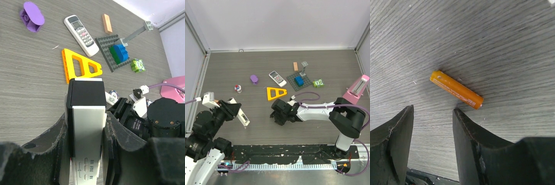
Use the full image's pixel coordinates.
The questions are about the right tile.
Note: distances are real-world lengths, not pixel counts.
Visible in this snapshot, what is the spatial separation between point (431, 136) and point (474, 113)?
8.3 centimetres

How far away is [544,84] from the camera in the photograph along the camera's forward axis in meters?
0.10

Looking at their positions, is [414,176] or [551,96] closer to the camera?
[551,96]

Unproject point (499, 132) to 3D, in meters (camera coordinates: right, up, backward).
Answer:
(0.030, -0.033, -0.145)

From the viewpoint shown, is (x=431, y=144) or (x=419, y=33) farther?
(x=431, y=144)

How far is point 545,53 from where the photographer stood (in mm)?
93

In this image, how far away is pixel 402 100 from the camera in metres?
0.18

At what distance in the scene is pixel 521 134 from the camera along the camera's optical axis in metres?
0.14

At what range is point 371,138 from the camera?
0.240 ft

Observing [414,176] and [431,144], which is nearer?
[431,144]

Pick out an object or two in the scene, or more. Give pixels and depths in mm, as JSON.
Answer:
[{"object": "orange battery", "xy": [456, 89], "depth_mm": 126}]

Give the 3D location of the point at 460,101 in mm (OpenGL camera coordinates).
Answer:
(-2, -7, -141)

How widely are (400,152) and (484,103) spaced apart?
0.07 m

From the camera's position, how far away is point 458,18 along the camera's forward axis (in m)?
0.10

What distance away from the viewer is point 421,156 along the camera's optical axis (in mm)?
264

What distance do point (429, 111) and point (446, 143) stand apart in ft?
0.17

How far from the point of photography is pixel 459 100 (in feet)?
0.46

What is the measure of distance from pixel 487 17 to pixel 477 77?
0.04m
